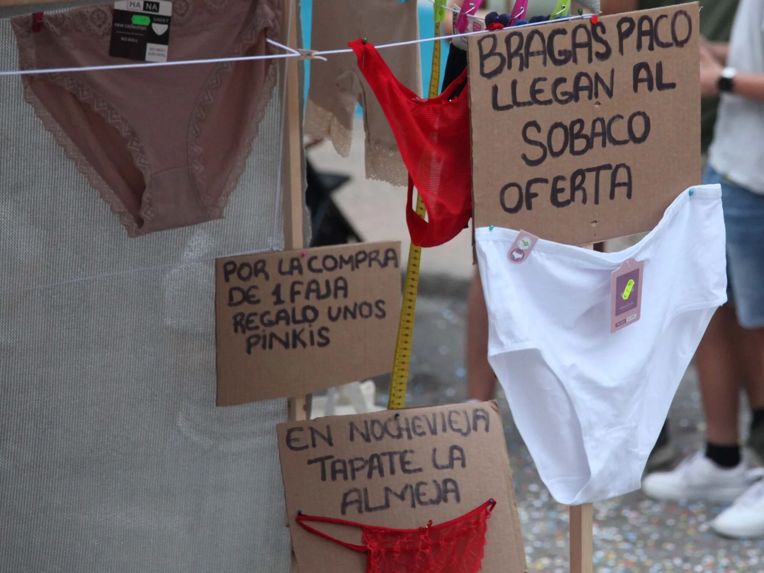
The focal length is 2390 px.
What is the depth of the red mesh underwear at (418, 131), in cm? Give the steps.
Edge pixels: (362, 40), (427, 248)
Physical size ≈ 38.2 cm
Size in pixels = sqrt((427 - 362)^2 + (248 - 40)^2) = 218 px
Depth = focal length * physical size / size in pixels = 2390 * 38.2 / 218 = 418.8 cm
